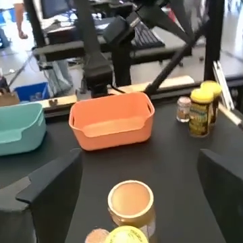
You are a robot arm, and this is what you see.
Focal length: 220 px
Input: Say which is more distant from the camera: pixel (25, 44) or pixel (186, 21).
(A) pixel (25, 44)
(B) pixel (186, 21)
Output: A
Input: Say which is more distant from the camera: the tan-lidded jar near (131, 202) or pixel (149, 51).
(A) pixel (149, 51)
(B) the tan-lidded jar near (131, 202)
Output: A
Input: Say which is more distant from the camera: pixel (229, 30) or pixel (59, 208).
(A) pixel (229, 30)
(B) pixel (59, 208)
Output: A
